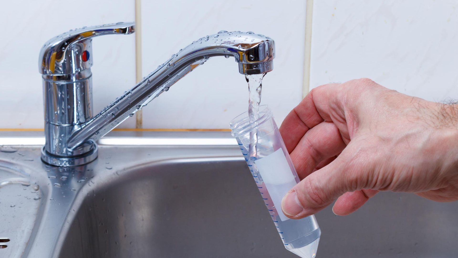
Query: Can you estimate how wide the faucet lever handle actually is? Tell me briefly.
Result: To fit around the faucet lever handle, the fingers should spread 3.7 centimeters.
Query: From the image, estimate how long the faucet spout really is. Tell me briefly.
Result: The estimate for the length of the faucet spout is 18.9 centimeters.
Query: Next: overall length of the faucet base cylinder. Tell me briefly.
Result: In real life, the faucet base cylinder is about 5.4 centimeters long.
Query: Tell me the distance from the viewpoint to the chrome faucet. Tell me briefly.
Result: The chrome faucet is at a depth of 63.3 centimeters.
